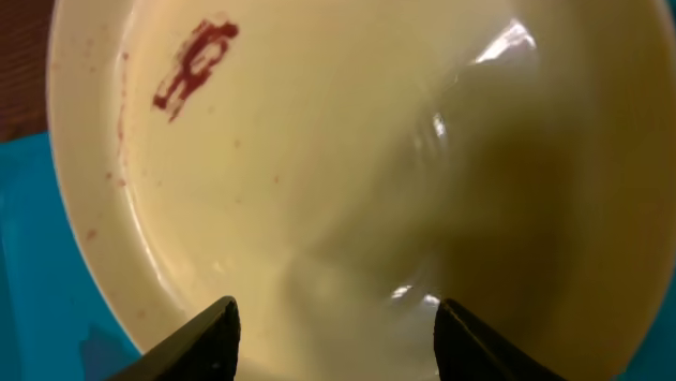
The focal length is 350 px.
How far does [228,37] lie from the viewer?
120mm

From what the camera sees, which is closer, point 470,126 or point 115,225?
point 470,126

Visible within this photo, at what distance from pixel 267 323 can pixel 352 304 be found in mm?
36

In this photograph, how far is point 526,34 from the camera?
0.093 metres

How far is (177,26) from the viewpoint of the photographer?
127 millimetres

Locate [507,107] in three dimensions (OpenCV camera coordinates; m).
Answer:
(0.049, -0.024, 0.100)

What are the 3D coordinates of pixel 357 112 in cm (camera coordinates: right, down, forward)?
(0.6, -2.5, 11.2)

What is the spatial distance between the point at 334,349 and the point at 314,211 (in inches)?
1.95

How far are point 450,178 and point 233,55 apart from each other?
3.35 inches

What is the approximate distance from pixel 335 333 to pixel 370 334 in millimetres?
13

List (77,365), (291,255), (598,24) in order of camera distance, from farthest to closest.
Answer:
(77,365) > (291,255) > (598,24)

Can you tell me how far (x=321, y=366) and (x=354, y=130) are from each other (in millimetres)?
85

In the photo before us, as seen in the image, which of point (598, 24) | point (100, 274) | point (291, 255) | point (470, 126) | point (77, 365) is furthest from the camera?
point (77, 365)

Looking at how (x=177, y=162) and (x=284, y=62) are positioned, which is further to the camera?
(x=177, y=162)

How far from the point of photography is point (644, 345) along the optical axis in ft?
0.295

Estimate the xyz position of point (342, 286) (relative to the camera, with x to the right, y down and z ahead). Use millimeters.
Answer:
(2, 33, 121)

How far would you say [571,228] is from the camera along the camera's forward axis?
0.094m

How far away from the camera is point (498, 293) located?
4.13 inches

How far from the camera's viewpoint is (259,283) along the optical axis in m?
0.133

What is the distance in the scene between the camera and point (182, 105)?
133 mm

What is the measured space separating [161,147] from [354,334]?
10.4 cm

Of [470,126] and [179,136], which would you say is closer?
[470,126]

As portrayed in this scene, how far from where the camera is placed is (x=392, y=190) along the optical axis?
0.111 meters
